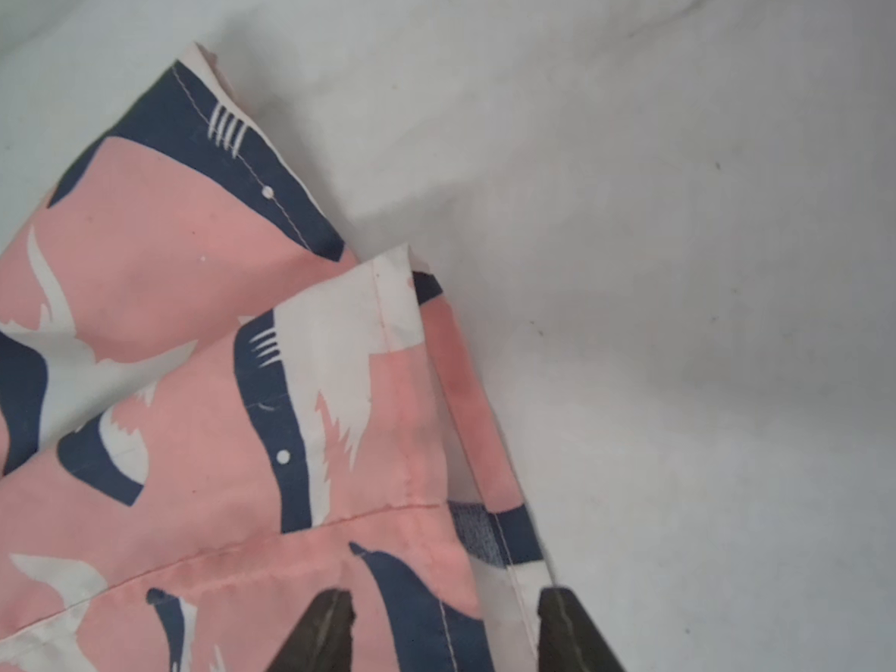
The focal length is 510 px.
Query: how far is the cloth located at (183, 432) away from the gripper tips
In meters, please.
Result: 0.107 meters.
